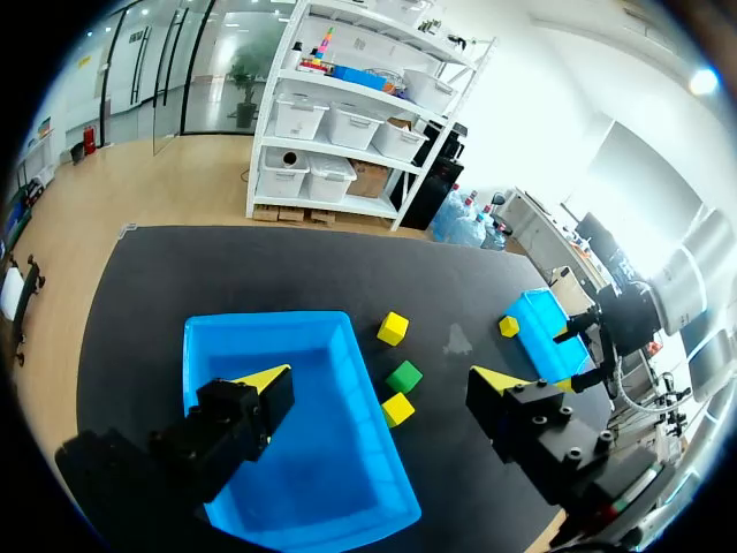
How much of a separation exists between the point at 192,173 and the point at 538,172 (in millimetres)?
3755

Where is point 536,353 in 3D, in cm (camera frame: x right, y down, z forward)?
(32.9, 15.0, 41.7)

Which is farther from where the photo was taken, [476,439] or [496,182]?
[496,182]

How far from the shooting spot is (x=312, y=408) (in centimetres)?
23.5

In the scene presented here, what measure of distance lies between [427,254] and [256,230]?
35.7 cm

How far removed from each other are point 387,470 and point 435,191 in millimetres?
1882

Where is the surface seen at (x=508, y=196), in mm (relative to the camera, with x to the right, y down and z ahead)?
(1609, -1063, 2590)

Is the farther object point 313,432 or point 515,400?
point 313,432

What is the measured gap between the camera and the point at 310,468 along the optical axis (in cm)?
18.8

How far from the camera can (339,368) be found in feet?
0.862

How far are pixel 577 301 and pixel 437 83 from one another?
1856mm

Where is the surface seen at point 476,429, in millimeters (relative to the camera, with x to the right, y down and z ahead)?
(141, 215, 286)

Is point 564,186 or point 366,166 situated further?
point 564,186

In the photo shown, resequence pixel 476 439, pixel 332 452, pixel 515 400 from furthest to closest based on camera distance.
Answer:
pixel 476 439
pixel 332 452
pixel 515 400

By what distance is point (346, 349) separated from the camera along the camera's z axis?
246 mm

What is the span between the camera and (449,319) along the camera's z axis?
0.417m

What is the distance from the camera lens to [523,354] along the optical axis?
436 mm

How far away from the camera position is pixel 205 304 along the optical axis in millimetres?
256

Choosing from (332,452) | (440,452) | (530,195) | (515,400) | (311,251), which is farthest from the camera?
(530,195)

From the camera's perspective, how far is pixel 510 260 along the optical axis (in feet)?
2.403

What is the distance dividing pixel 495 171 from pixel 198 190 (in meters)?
2.870

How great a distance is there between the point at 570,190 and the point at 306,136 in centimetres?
374.0

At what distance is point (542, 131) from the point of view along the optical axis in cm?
194.1
